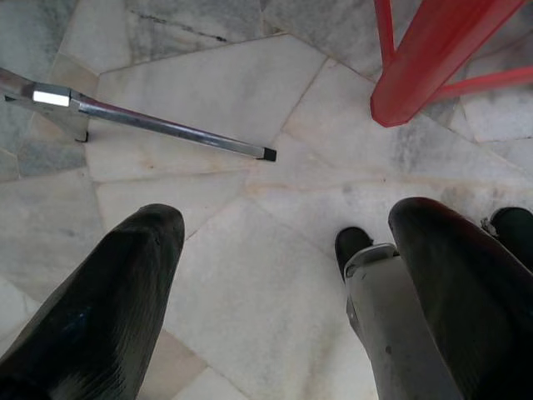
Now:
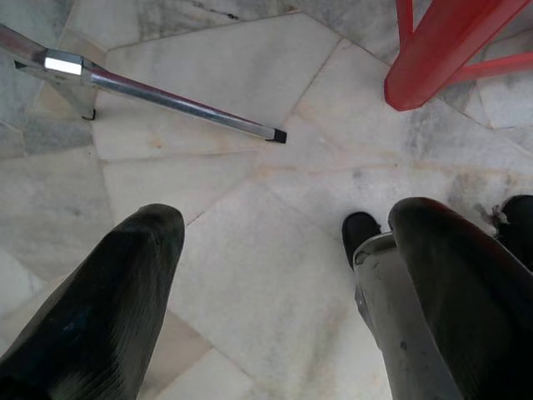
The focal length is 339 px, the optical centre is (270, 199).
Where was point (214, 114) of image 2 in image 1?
[204, 136]
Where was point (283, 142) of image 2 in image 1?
[273, 160]
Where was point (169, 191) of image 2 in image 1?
hidden
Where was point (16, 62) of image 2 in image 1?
[5, 96]
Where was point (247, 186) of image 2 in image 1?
[239, 204]
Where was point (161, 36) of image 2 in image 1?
[151, 59]
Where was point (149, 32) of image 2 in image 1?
[140, 56]
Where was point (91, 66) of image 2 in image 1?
[78, 97]
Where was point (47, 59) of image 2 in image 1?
[36, 93]
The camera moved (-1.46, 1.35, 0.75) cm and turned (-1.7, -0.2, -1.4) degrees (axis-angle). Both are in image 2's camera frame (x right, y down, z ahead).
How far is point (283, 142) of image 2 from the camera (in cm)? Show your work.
In image 1: (273, 160)
Lens distortion: small
Without the rotation = (273, 160) rotated by (1.7, 0.2, 1.4) degrees = (275, 150)
Shift in x = 275 - 283 = -8 px, too small to triangulate
Depth ≈ 63.9 cm
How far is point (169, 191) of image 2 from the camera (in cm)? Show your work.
In image 1: hidden, so can't triangulate
Depth ≈ 67.7 cm
